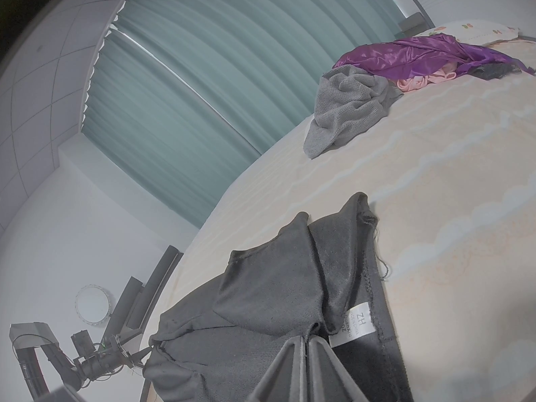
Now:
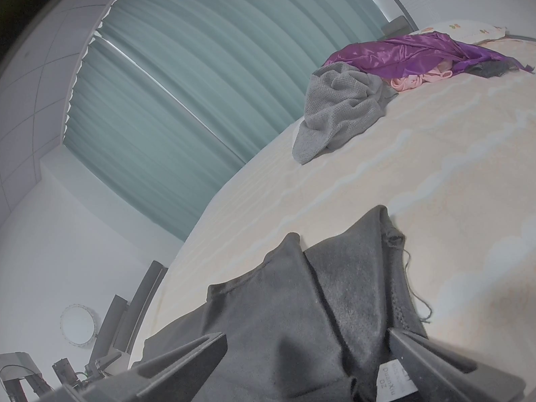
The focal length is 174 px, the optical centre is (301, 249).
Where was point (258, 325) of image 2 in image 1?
[263, 286]
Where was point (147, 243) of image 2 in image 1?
[164, 229]
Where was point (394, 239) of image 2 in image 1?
[368, 218]
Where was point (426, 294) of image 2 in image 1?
[388, 259]
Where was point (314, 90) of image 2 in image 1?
[323, 92]
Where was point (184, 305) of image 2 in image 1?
[200, 281]
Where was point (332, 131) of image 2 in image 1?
[337, 130]
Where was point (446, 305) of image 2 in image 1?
[401, 267]
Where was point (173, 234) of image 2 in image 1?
[189, 221]
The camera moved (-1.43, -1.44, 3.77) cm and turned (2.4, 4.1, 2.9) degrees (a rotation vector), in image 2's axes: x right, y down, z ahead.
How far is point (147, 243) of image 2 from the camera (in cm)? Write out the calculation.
Same point in image 1: (164, 229)
Lens distortion: too large to triangulate
Depth ≈ 185.1 cm
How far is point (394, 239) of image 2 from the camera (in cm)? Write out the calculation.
Same point in image 1: (368, 218)
Lens distortion: too large to triangulate
Depth ≈ 10.3 cm
